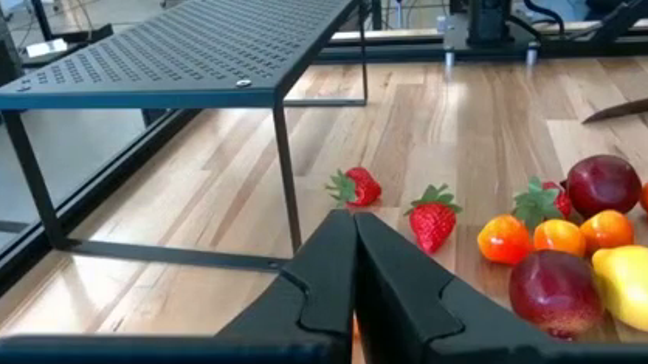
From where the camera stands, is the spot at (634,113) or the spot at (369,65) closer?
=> The spot at (634,113)
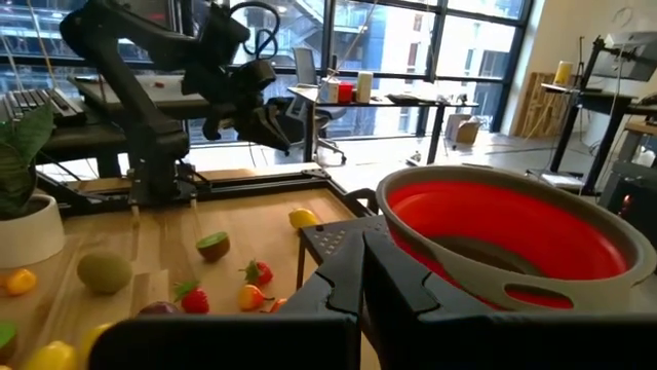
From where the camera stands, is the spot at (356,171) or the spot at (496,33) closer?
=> The spot at (356,171)
